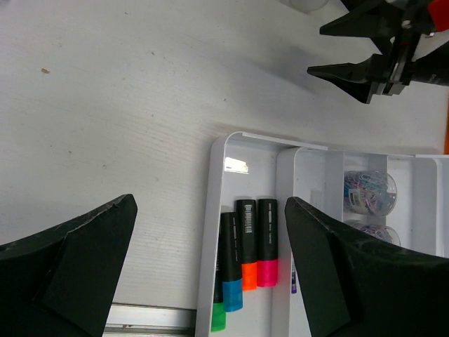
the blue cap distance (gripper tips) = 18.2 cm
